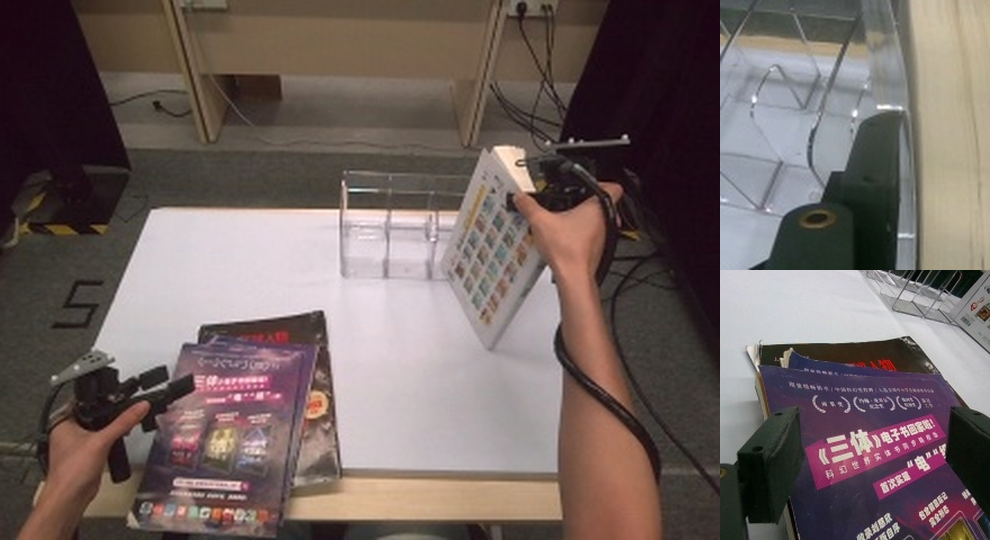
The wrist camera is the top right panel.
Depth of the cream page block at (976, 77) from the viewer? 3.3 inches
Could you estimate how far pixel (767, 252) is from the camera? 14.1 inches
distance camera pixel (966, 157) 3.1 inches
Which one is more in the foreground, pixel (721, 122) or pixel (870, 154)? Pixel (870, 154)
How far do you reckon pixel (966, 157) is from the cream page block at (976, 77)? 0.6 inches
